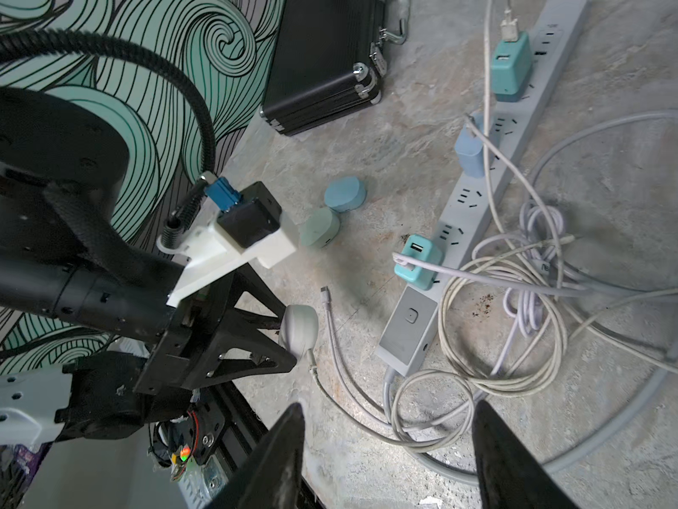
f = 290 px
Which of the grey power strip @ 409,333 or the charging plug @ 421,248 would a wiper moving downward from the image's top border reach sooner?
Answer:
the charging plug
If the grey power strip @ 409,333 were turned to face toward the teal charger @ 512,65, which way would it face in the image, left or right?
Answer:
right
Placing cropped thumbnails of the grey power strip @ 409,333 and the teal charger @ 512,65 side by side in their original left-to-right order, which would be at the left end, the teal charger @ 512,65 or the grey power strip @ 409,333?
Answer:
the grey power strip
